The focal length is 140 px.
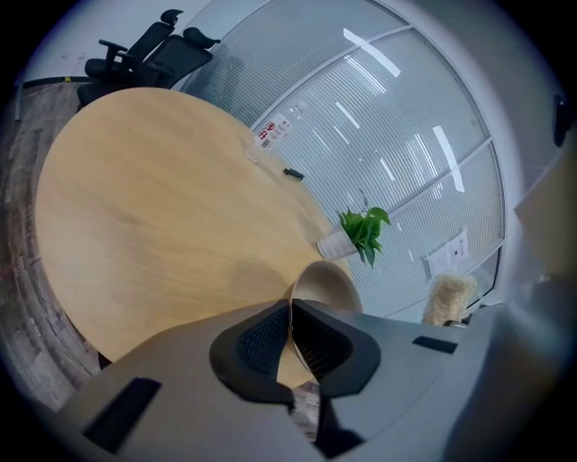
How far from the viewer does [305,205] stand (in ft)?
1.873

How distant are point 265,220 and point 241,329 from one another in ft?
0.732

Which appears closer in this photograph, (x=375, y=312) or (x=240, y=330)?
(x=240, y=330)

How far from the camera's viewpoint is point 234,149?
351 millimetres

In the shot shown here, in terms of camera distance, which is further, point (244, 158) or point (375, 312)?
point (375, 312)

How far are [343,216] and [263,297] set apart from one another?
295mm

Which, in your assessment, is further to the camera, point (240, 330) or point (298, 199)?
point (298, 199)

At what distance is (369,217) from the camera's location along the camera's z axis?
1.077 ft

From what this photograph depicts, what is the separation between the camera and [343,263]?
1.796ft

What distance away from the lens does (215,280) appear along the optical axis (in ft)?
0.429

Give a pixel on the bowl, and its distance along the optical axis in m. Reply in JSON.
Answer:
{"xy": [329, 285], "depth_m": 0.165}

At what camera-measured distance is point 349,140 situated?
75.0 cm

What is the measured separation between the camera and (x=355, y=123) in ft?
2.282

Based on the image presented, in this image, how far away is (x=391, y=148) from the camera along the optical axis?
689 millimetres

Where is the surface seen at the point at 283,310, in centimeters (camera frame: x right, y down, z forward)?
(-0.4, 6.1, 9.5)

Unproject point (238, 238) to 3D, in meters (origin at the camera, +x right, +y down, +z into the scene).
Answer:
(-0.072, 0.010, 0.189)

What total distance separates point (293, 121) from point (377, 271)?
1.187 meters

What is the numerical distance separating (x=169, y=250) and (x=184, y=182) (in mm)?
108
